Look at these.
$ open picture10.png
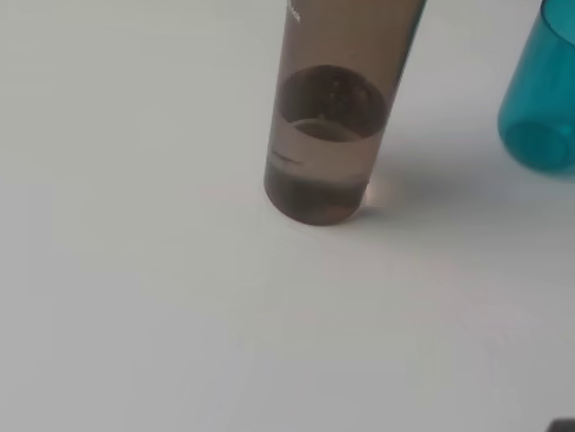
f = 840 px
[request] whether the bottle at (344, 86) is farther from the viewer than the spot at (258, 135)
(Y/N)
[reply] N
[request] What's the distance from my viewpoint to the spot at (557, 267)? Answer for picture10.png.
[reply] 19.8 in
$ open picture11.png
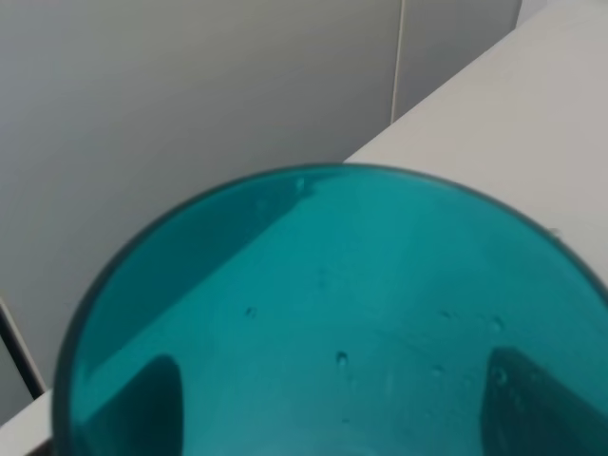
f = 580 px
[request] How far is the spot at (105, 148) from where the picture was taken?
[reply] 15.1 in
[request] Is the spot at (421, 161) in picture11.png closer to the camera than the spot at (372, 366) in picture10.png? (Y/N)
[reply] Y
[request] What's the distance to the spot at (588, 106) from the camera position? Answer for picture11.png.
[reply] 15.8 in
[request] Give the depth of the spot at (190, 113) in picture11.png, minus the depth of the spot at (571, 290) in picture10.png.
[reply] -2.7 in
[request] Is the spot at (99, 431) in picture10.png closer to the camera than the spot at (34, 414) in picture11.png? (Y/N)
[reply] N
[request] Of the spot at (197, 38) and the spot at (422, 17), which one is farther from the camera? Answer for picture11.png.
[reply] the spot at (422, 17)
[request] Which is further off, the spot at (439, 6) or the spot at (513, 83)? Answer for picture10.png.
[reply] the spot at (439, 6)
